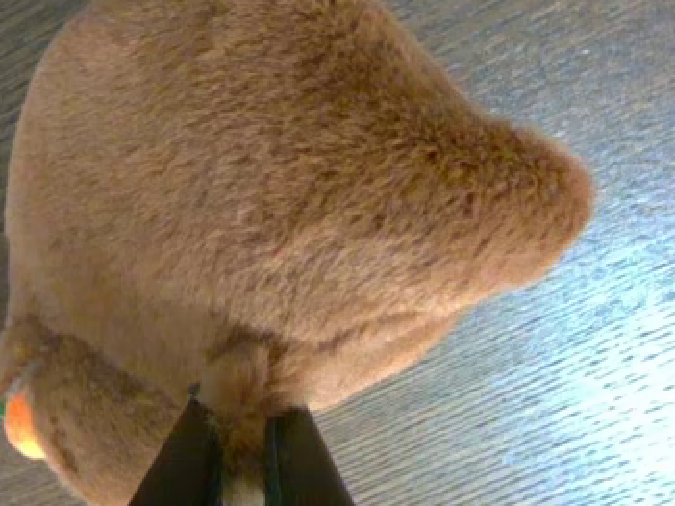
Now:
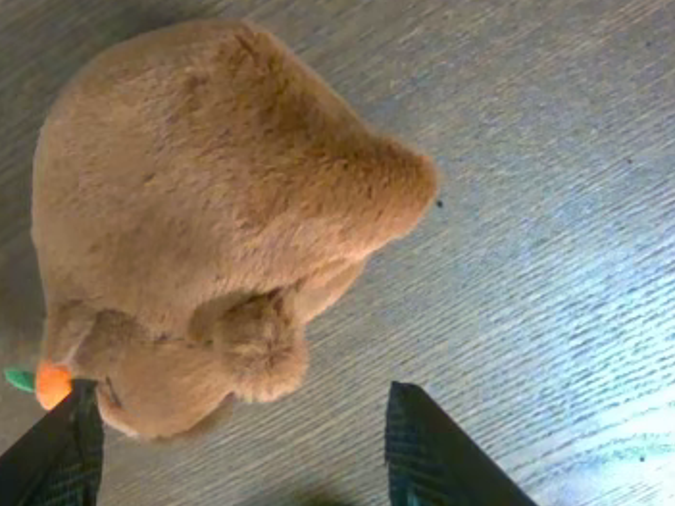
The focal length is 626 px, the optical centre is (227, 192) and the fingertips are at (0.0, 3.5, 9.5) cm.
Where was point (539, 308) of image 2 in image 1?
[663, 375]
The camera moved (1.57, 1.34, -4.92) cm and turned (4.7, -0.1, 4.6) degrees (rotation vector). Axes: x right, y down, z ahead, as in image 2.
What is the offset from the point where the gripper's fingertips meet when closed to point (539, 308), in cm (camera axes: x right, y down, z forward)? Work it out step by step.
Match in image 1: (663, 375)
Lens distortion: small
With the camera's turn undone = (663, 375) rotated by (-4.7, 0.1, -4.6) degrees = (692, 395)
Shift in x = 692 - 539 = 153 px
Pixels from centre = 692 - 227 = 465 px
Depth = (focal length * move right - pixels from centre * move ahead) / shift = (626 * 1.57 - 465 * (-4.92)) / 153 = (982.82 - (-2287.8)) / 153 = 3270.62 / 153 = 21.4 cm
Right of the camera = (x - centre x) * depth / focal length = (539 - 227) * 21.4 / 626 = 10.7 cm
Down from the camera = (y - centre y) * depth / focal length = (308 - 192) * 21.4 / 626 = 4.0 cm
Offset = (right, down, depth) - fingertips = (10.7, 4.0, 21.4) - (0.0, 3.5, 9.5) = (10.7, 0.5, 11.9) cm
If I closed now, would that point be between the fingertips? no
